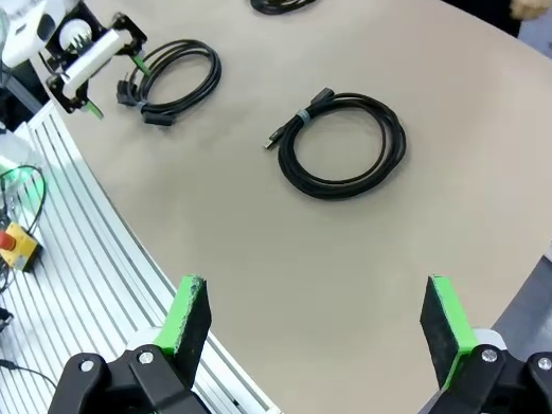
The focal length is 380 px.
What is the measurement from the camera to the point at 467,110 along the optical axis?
17.28 inches

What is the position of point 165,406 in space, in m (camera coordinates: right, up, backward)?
(-0.026, -0.045, -0.077)

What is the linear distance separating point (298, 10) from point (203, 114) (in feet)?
0.840

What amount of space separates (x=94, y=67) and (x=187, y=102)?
0.611 ft

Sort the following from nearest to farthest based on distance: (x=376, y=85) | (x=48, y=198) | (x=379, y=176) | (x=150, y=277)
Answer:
1. (x=379, y=176)
2. (x=376, y=85)
3. (x=150, y=277)
4. (x=48, y=198)

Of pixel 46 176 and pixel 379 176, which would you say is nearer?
pixel 379 176

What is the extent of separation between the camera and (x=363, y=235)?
0.406m

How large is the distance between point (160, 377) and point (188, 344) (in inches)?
0.93

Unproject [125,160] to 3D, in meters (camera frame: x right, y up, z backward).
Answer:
(-0.228, 0.071, -0.549)

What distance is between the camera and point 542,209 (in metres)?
0.362

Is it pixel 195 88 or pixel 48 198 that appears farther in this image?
pixel 48 198

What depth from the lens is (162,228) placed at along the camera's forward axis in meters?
0.477

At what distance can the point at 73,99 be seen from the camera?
0.397 meters

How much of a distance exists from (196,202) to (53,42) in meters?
0.269

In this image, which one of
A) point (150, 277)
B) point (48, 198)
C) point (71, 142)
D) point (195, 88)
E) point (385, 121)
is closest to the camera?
point (385, 121)

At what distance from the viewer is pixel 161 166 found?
52.2 centimetres

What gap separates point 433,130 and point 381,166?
0.304 feet

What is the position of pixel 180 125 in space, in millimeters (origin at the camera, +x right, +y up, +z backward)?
(-141, 120, -547)

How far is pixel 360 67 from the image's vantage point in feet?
1.669

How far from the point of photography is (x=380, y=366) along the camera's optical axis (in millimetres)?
344

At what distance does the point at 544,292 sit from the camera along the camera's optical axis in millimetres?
1057

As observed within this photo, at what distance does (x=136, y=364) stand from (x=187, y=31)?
0.688 meters

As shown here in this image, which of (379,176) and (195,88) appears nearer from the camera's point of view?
(379,176)
